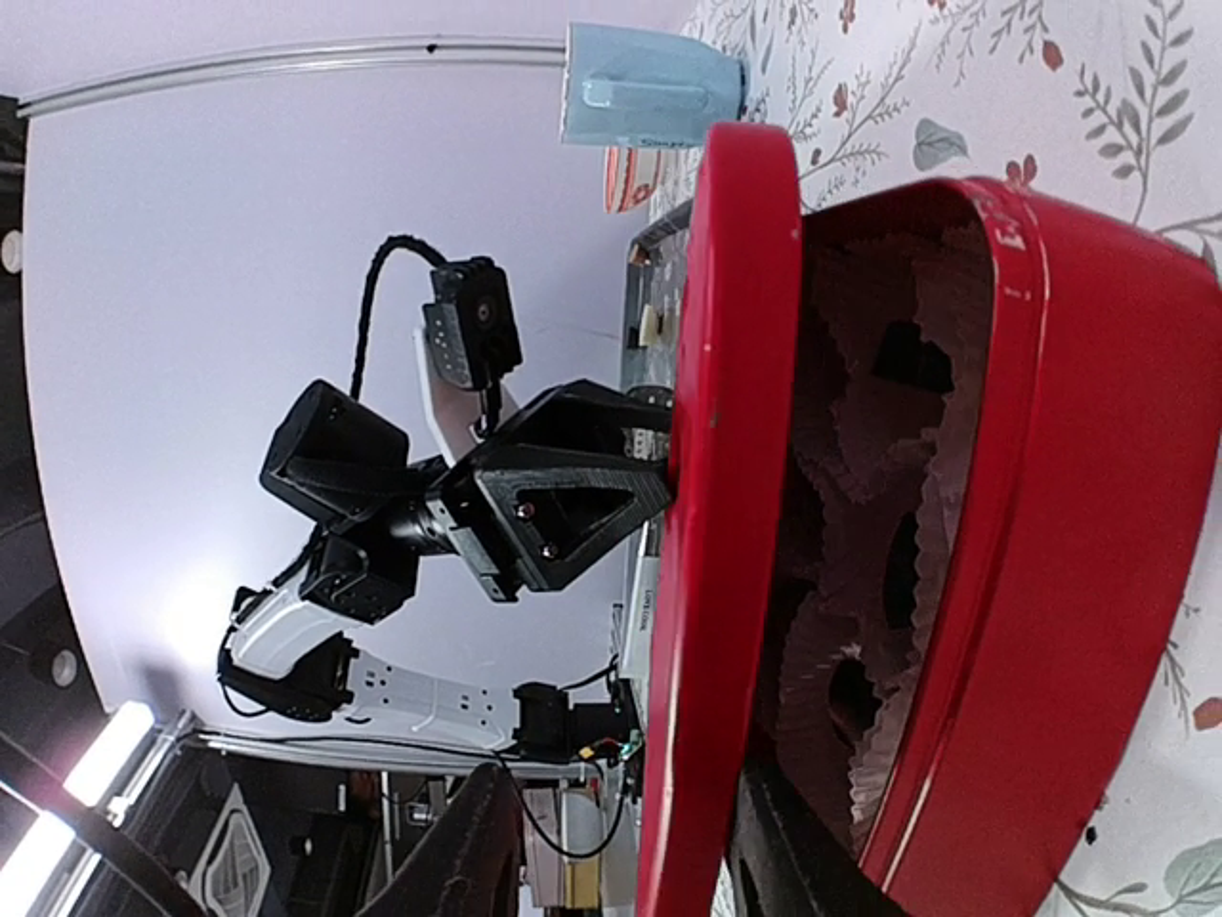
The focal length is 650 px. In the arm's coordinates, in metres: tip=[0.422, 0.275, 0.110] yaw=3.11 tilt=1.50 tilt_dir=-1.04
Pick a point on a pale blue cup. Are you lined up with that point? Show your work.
Pale blue cup: at (642, 86)
Going straight down, the gripper lands at: (685, 786)
Offset right in the image ~ -0.057 m
Offset up in the image ~ 0.344 m
Image right, in the arm's axes = (cos(yaw), sin(yaw)) = (cos(3.11), sin(3.11)) = (-1.000, 0.032)
Image up, in the arm's axes = (-sin(yaw), cos(yaw)) = (-0.032, -1.000)
Move = offset right * image right + offset up * image up = -0.057 * (-1.000, 0.032) + 0.344 * (-0.032, -1.000) = (0.046, -0.346) m
New position = tip + move = (0.422, 0.275) + (0.046, -0.346) = (0.468, -0.071) m
Distance to move = sqrt(0.046**2 + (-0.346)**2) = 0.349 m
Lined up (within 0.02 m)? 0.349 >= 0.02, so no
